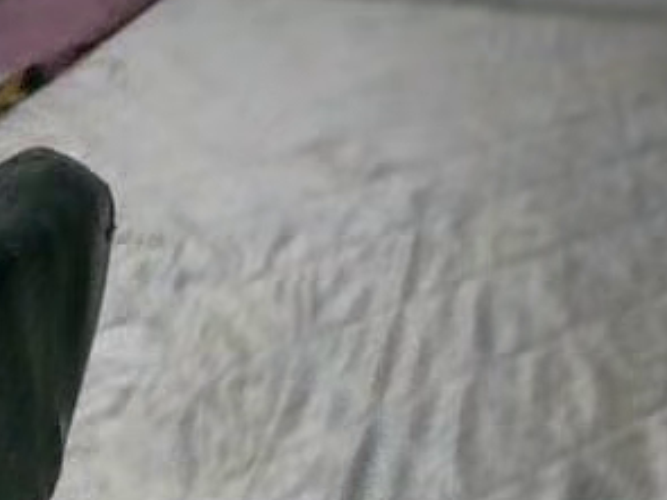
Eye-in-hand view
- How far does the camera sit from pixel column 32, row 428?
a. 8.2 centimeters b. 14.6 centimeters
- a
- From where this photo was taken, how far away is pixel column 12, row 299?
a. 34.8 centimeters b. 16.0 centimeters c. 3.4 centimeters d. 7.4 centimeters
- d
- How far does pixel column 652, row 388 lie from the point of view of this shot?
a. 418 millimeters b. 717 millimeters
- b
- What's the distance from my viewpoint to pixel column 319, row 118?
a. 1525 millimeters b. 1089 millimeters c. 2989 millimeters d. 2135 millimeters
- b
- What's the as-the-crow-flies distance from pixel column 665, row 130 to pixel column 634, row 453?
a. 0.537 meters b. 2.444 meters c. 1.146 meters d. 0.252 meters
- a
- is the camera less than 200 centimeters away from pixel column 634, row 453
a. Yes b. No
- a
